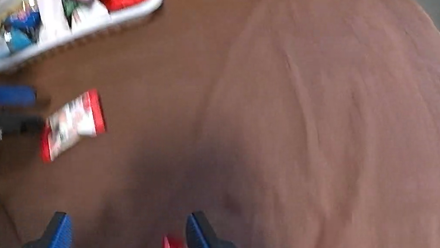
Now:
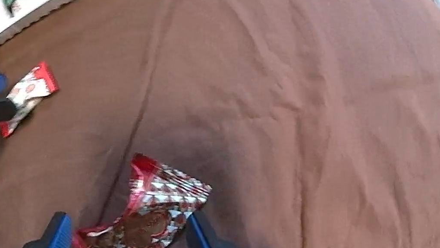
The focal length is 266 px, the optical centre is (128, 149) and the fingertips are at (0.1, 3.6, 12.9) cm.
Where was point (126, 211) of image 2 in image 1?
out of view
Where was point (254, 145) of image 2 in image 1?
[276, 240]
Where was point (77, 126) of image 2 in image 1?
[117, 173]
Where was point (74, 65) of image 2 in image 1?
[125, 102]
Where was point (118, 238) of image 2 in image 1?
out of view
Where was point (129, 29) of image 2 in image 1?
[188, 76]
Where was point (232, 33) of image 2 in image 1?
[288, 115]
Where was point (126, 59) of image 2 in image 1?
[179, 114]
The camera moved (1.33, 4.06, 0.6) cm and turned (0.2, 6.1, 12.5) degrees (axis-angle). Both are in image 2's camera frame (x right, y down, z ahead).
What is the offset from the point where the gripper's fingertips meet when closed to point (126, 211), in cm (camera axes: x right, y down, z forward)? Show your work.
Same point in image 1: out of view, so can't triangulate
Depth ≈ 13.2 cm
Right of the camera = (x - centre x) * depth / focal length = (126 - 128) * 13.2 / 266 = -0.1 cm
Down from the camera = (y - centre y) * depth / focal length = (211 - 149) * 13.2 / 266 = 3.1 cm
From the fingertips = (right, down, depth) - fingertips = (-0.1, 3.1, 13.2) - (0.1, 3.6, 12.9) = (-0.2, -0.5, 0.3) cm
If I closed now, would that point be between the fingertips? yes
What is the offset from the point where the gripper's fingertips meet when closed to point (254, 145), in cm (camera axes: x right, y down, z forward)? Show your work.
Same point in image 1: (276, 240)
Lens distortion: too large to triangulate
Depth ≈ 14.2 cm
Right of the camera ≈ 7.4 cm
Down from the camera ≈ -0.3 cm
From the fingertips = (right, down, depth) - fingertips = (7.4, -0.3, 14.2) - (0.1, 3.6, 12.9) = (7.3, -3.9, 1.3) cm
If I closed now, would that point be between the fingertips? no
